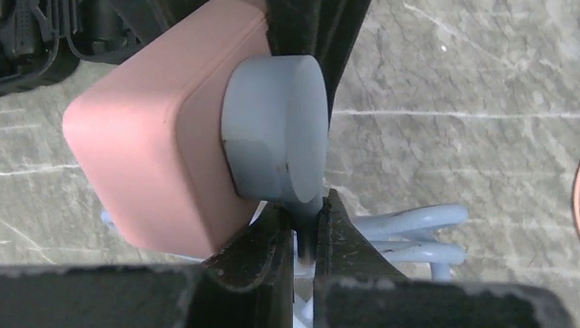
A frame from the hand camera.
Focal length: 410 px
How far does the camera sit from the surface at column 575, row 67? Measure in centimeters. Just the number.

26.0

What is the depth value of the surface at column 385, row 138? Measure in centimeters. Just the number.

30.1

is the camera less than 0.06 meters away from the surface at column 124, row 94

No

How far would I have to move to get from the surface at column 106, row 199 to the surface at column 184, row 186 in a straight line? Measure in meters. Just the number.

0.021

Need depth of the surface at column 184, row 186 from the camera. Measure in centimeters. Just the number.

8.4

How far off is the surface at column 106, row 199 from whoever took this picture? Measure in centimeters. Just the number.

9.3

